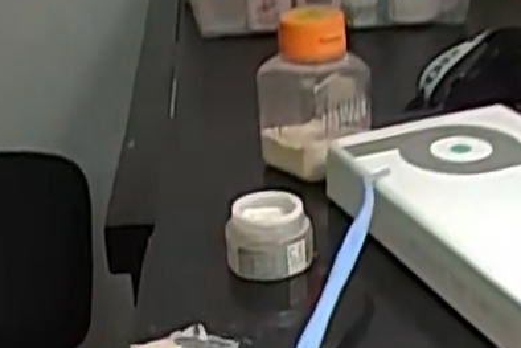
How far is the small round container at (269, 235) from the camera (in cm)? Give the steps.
Edge pixels: (269, 189), (269, 281)
Physical span: about 3.6 cm
Span in the image = 281 - 189 = 92 px
Focal length: about 1050 px
Distance = focal length * physical span / span in the image = 1050 * 3.6 / 92 = 41.1 cm
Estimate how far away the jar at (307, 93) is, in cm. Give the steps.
Edge pixels: (313, 5), (313, 182)
Physical span: about 8.0 cm
Span in the image = 182 - 5 = 177 px
Distance = focal length * physical span / span in the image = 1050 * 8.0 / 177 = 47.5 cm
